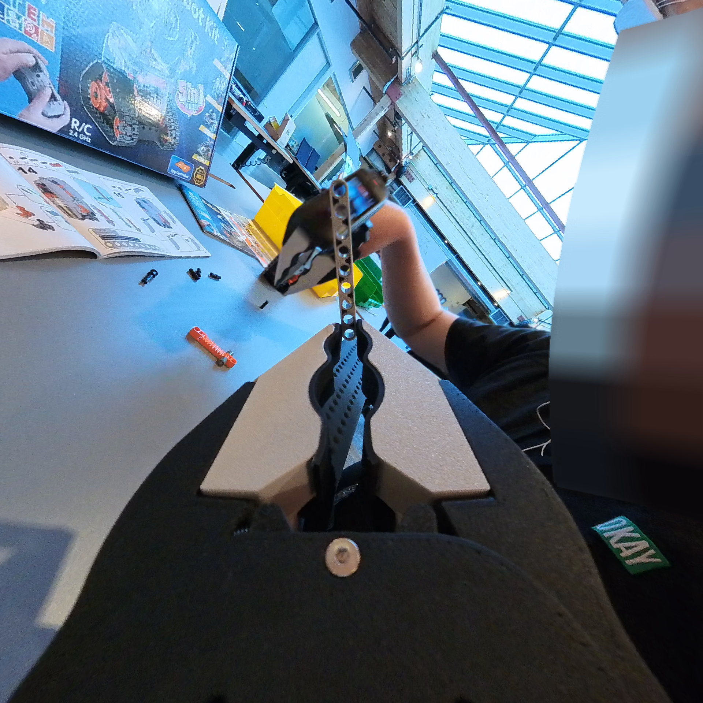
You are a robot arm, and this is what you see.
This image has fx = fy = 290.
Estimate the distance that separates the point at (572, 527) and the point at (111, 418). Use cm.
24.4 centimeters.
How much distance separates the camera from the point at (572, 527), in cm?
5.8 centimeters.
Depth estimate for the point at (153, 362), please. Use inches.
9.8 inches.
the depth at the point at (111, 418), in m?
0.194 meters.
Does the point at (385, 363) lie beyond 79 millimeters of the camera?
Yes.
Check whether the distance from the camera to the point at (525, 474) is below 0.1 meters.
Yes.
